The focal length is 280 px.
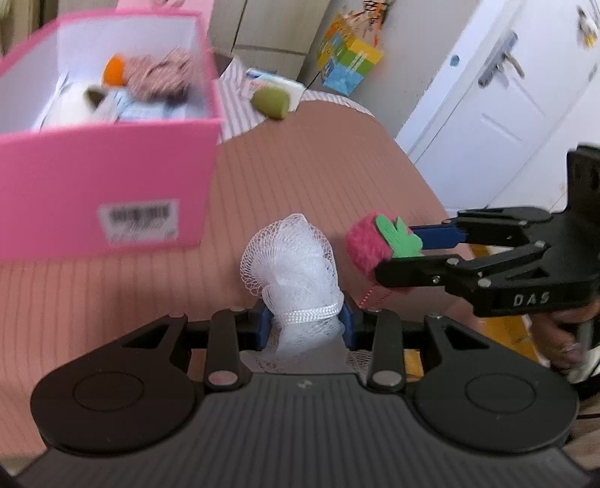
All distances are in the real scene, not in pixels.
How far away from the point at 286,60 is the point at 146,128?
3.970 feet

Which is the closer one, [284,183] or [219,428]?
[219,428]

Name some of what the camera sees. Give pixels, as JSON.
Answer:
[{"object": "mesh pouf", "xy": [291, 259]}]

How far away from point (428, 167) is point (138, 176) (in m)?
0.976

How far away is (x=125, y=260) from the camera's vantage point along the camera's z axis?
0.565ft

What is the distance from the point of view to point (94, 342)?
13.0cm

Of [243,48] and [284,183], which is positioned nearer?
[284,183]

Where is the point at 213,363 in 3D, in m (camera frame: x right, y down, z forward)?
(-0.024, 0.035, 0.066)

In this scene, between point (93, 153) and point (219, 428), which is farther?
point (93, 153)

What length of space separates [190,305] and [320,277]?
10.0 cm

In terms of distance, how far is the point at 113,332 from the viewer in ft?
0.460

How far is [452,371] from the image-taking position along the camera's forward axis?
5.7 centimetres

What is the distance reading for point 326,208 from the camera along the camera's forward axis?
0.281 m

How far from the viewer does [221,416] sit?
0.148 ft

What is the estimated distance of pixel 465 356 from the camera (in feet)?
0.201

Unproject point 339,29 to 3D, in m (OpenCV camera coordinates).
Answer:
(0.123, -0.679, 0.758)

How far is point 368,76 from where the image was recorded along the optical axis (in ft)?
2.650

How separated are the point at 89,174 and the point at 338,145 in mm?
319
